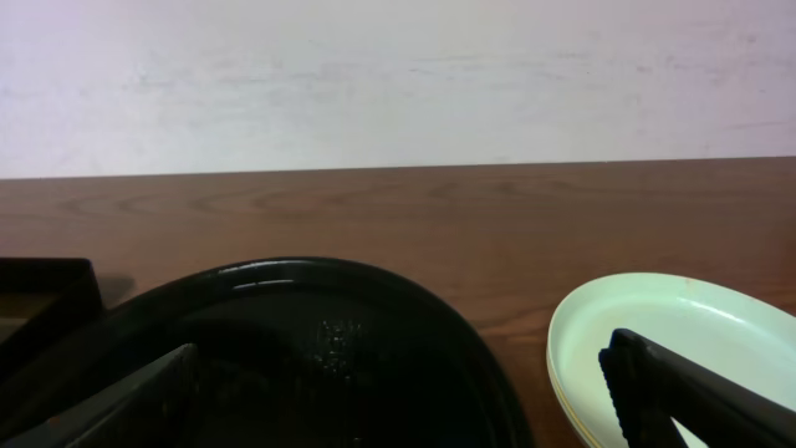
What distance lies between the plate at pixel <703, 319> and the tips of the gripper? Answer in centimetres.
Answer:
About 31cm from the plate at pixel <703, 319>.
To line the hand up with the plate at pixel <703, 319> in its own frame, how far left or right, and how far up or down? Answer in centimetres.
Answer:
Go 23cm right and 12cm down.
